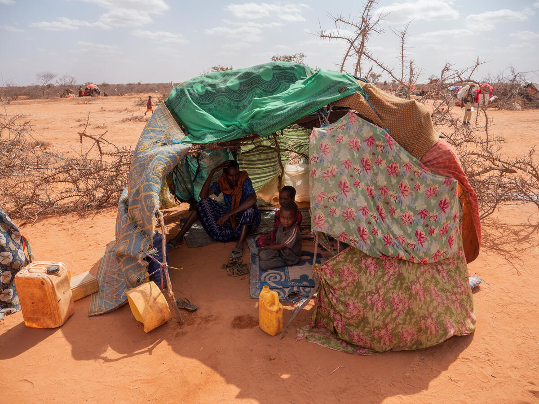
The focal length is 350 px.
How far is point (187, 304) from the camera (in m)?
3.619
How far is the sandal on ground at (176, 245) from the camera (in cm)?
473.4
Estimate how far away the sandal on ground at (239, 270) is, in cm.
420.7
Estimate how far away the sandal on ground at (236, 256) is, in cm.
439.8
